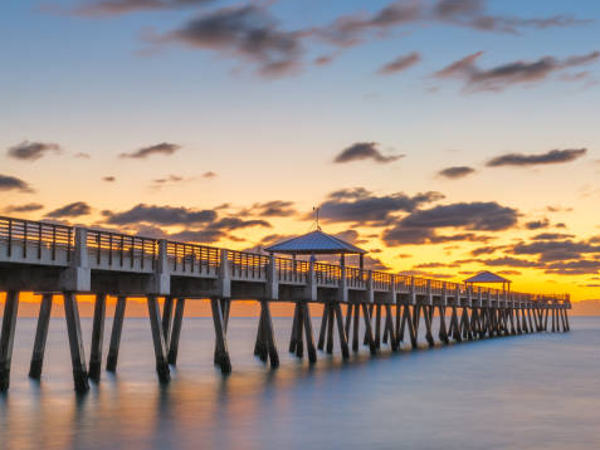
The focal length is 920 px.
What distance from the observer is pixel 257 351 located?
58.9 metres

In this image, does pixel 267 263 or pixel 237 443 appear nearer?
pixel 237 443

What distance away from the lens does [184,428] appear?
2612 cm

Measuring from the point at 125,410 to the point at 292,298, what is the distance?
20653 millimetres

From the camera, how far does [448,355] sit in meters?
65.2

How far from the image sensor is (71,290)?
1166 inches

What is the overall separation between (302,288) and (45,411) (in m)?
23.1

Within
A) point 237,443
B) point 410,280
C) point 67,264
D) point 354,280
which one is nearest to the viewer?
point 237,443

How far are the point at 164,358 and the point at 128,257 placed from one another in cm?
685

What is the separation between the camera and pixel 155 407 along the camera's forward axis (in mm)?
30648

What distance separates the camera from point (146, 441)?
2368cm

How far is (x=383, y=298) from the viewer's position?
64.8 m

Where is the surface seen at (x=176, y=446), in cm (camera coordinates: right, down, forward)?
(-306, 552, 2301)

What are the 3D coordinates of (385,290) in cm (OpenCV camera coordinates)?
(590, 456, 6387)

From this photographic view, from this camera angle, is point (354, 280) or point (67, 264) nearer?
point (67, 264)

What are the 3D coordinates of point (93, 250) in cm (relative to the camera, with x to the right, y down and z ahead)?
(-690, 86, 3088)

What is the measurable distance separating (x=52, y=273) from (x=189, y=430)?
778 centimetres

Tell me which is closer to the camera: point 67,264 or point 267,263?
point 67,264

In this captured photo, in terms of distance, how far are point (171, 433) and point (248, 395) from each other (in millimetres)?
9795

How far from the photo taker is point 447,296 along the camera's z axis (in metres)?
80.1

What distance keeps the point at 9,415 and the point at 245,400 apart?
29.0 ft

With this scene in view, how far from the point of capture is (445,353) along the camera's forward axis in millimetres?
66608

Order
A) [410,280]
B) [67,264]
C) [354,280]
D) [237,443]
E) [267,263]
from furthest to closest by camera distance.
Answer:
[410,280], [354,280], [267,263], [67,264], [237,443]
